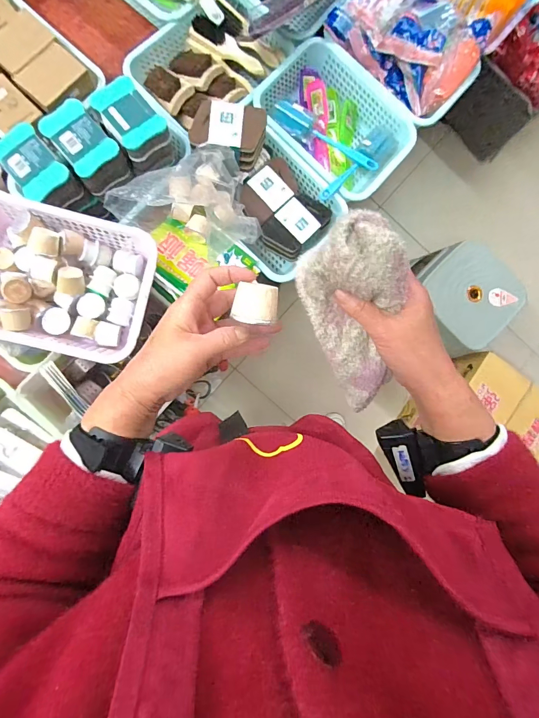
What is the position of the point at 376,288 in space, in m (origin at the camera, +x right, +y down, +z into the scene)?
(0.086, -0.057, 0.295)

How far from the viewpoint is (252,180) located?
0.723m

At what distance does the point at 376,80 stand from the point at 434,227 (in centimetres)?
81.9

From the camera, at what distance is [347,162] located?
0.818m

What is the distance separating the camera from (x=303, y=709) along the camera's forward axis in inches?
5.06

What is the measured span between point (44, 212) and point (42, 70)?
0.308 metres

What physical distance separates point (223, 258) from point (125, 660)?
62.5cm

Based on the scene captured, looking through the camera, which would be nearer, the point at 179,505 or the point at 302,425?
the point at 179,505

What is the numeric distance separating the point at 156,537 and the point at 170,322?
17.0 cm

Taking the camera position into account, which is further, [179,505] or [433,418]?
[433,418]

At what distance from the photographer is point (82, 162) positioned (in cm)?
59.5

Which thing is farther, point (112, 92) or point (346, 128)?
point (346, 128)

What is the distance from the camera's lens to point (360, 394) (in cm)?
36.9

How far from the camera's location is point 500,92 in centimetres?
129.4

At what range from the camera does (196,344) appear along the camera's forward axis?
0.305 meters

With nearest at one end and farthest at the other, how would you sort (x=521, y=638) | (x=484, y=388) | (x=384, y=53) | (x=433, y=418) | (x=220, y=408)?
(x=521, y=638) → (x=433, y=418) → (x=384, y=53) → (x=484, y=388) → (x=220, y=408)

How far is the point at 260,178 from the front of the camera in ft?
2.380

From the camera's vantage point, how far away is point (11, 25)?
0.681 metres

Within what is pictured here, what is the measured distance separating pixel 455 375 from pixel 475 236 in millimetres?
1475

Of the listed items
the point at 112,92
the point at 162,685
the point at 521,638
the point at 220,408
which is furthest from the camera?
the point at 220,408

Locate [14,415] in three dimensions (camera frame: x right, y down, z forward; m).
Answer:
(-0.467, 0.104, 0.667)

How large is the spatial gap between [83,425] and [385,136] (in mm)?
838

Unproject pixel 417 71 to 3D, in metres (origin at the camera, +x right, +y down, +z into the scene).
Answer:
(0.311, -0.603, 0.763)
